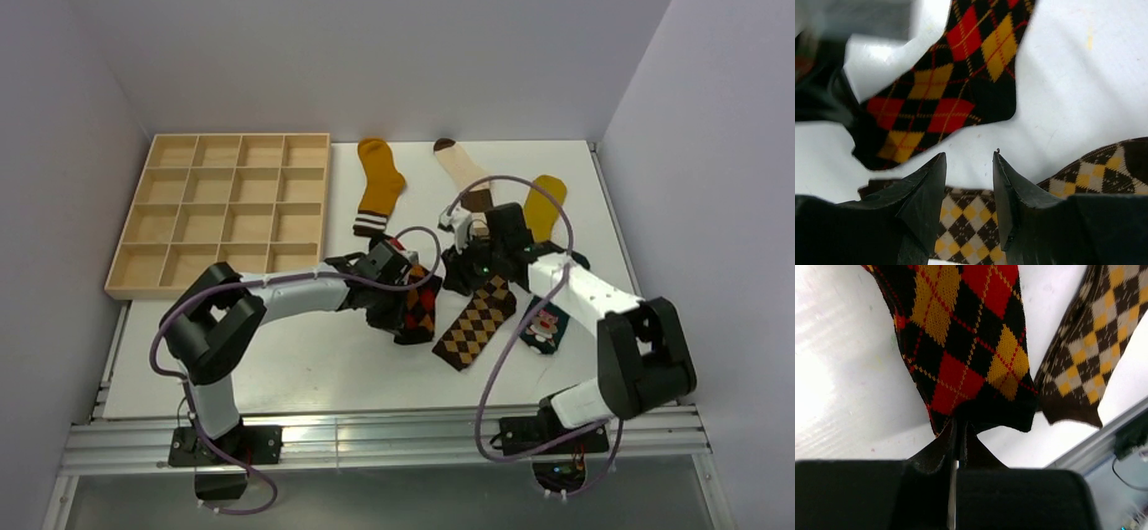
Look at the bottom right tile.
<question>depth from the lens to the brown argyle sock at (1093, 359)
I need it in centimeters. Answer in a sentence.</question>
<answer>Along the camera's viewing axis, the brown argyle sock at (1093, 359) is 17.7 cm out.</answer>
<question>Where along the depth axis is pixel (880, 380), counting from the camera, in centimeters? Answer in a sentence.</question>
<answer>From where the picture was taken, pixel (880, 380) is about 12.5 cm away.</answer>
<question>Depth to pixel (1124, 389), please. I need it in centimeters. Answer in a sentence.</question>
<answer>The image puts pixel (1124, 389) at a depth of 24.4 cm.</answer>
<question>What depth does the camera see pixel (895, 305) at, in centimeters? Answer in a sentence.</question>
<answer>The camera's distance to pixel (895, 305) comes out to 9.8 cm.</answer>
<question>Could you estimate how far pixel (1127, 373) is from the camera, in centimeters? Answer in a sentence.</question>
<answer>Pixel (1127, 373) lies at roughly 22.8 cm from the camera.</answer>
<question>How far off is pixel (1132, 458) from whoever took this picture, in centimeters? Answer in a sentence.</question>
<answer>The camera is separated from pixel (1132, 458) by 36.2 cm.</answer>
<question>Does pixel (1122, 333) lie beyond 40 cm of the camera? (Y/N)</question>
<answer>N.</answer>
